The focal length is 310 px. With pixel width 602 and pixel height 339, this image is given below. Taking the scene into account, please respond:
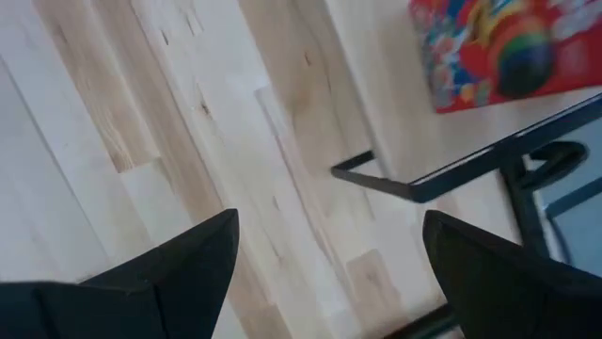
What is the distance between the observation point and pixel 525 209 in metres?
0.377

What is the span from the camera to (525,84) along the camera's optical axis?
4.97 inches

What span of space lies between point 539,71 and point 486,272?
92 mm

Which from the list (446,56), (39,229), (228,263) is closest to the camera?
(228,263)

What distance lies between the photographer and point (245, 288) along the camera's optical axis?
1.084ft

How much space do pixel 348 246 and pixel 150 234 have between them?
0.213 metres

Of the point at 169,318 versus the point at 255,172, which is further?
the point at 255,172

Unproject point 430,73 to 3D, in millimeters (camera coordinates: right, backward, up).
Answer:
(78, -187, 60)

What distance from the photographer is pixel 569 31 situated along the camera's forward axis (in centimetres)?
10.4

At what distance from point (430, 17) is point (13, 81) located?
1.167 ft

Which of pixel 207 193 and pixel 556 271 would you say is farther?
pixel 207 193

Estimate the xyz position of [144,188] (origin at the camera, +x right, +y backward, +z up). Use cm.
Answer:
(-16.1, -30.4, -1.7)

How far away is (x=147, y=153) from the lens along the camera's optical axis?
30.2cm

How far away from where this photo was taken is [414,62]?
0.189m

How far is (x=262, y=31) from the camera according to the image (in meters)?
0.315

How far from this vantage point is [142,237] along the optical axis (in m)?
0.307

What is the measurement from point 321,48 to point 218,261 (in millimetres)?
291

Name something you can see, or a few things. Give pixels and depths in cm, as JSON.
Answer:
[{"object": "black shelf leg", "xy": [436, 183], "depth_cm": 16.5}]
